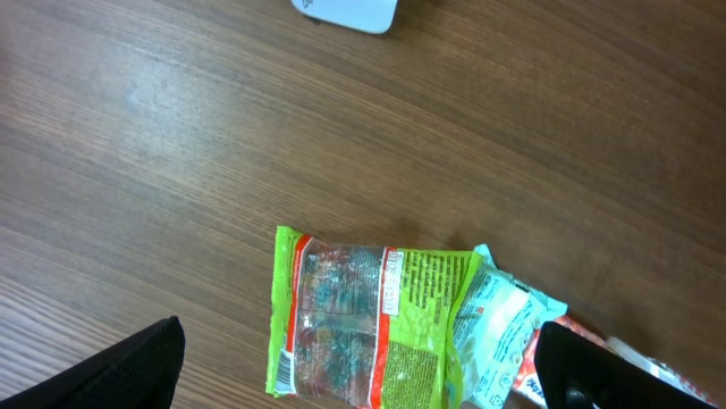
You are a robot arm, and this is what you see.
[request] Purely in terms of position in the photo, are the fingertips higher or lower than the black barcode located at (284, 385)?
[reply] Higher.
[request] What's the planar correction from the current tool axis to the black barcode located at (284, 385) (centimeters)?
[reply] Left: 5.9 cm / down: 17.4 cm.
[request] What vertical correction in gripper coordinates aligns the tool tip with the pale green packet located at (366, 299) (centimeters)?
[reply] Down: 10.6 cm.
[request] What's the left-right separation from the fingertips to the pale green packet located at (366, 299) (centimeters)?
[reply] Right: 0.4 cm.
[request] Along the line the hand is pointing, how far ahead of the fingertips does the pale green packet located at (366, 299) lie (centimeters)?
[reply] 14.6 cm.
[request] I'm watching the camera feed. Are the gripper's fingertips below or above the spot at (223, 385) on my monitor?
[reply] Above.
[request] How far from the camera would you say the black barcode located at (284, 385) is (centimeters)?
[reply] 28.2 cm.
